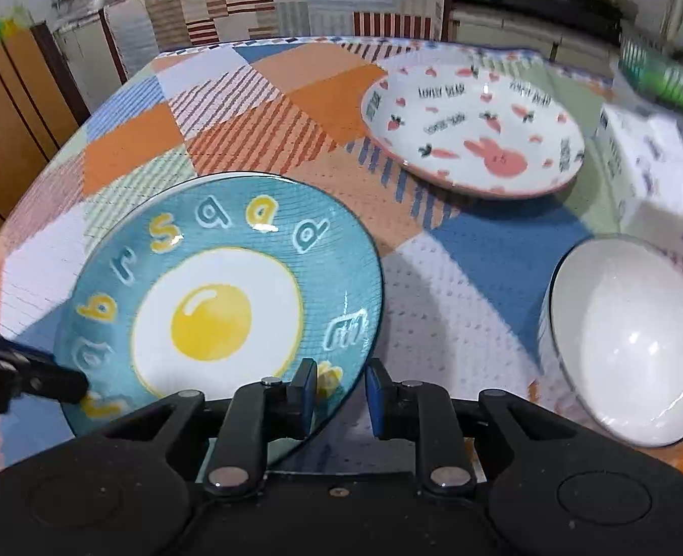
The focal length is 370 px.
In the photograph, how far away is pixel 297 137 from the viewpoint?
30.0 cm

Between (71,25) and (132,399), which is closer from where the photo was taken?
(132,399)

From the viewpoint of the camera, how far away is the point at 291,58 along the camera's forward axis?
404 millimetres

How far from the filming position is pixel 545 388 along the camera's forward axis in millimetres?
169

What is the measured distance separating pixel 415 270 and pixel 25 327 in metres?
0.29

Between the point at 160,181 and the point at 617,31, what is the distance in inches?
53.61

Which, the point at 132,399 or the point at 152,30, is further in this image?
the point at 152,30

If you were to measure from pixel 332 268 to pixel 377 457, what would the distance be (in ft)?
0.30

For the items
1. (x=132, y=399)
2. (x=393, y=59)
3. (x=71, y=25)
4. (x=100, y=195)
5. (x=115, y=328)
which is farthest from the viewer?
(x=71, y=25)

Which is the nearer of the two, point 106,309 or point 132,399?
point 132,399

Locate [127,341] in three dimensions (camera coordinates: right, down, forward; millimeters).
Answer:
(-116, 34, 180)

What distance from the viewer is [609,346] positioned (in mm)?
169

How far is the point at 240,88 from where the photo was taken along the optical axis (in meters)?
0.37

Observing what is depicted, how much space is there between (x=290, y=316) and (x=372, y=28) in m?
1.19

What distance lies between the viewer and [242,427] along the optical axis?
0.231 feet

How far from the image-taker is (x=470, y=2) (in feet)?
2.98

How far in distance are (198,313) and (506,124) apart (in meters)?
0.29

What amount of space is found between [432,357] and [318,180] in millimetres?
150

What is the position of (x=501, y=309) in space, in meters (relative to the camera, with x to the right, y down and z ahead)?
(0.089, 0.017, 0.197)

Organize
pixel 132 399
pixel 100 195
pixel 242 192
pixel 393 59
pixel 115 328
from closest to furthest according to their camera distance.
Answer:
1. pixel 132 399
2. pixel 115 328
3. pixel 242 192
4. pixel 100 195
5. pixel 393 59

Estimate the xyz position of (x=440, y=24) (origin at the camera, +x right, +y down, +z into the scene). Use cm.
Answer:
(30.9, -79.0, 95.8)

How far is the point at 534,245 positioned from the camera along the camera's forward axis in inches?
8.64

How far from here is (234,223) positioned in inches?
8.35
